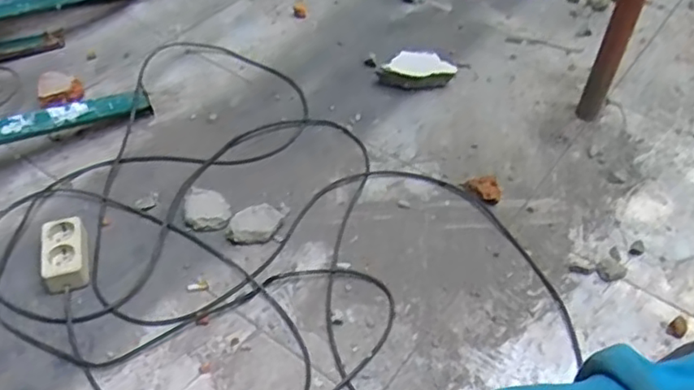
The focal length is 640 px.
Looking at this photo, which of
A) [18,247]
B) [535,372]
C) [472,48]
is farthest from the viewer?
[472,48]

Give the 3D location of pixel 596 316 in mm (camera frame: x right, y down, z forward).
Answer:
(356, 173, 915)

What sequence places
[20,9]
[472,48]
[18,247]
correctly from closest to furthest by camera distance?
[18,247]
[20,9]
[472,48]

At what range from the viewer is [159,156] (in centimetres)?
110.7

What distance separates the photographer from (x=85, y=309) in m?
0.885

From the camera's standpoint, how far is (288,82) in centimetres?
125.5

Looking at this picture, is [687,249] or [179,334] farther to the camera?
[687,249]

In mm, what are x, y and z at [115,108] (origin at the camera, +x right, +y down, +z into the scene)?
(-402, -150, 1114)

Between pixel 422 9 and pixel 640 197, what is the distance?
662 mm

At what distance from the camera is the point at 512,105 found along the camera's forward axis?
1237mm

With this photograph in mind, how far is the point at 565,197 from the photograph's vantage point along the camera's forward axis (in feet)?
3.516

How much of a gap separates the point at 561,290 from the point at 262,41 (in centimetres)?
78.9

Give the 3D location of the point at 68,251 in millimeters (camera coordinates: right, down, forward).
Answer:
(-399, 81, 919)

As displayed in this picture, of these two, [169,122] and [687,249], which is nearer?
[687,249]

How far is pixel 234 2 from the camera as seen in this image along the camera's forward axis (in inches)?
57.75

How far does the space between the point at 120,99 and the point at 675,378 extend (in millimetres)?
1037

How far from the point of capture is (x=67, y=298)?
89.6 centimetres

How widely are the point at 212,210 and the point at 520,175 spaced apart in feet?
1.713

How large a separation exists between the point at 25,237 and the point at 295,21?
0.719m

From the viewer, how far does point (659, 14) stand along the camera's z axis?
151.7 centimetres

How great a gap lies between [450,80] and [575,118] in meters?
0.251

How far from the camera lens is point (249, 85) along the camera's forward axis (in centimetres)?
124.8

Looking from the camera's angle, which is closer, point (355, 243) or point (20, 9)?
point (355, 243)
